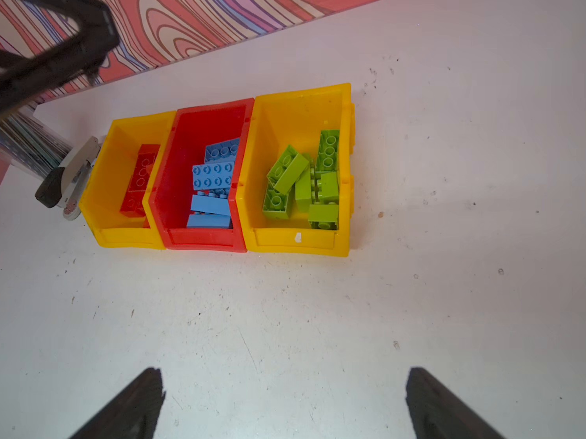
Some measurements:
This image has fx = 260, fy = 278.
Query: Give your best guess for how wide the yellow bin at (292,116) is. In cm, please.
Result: roughly 12.0 cm
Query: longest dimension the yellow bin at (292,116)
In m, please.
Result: roughly 0.183 m
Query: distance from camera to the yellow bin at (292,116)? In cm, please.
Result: roughly 34.6 cm
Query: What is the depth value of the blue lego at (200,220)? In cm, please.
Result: roughly 34.8 cm
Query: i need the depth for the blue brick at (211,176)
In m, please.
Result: roughly 0.357 m
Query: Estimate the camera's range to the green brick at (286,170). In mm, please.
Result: roughly 323 mm
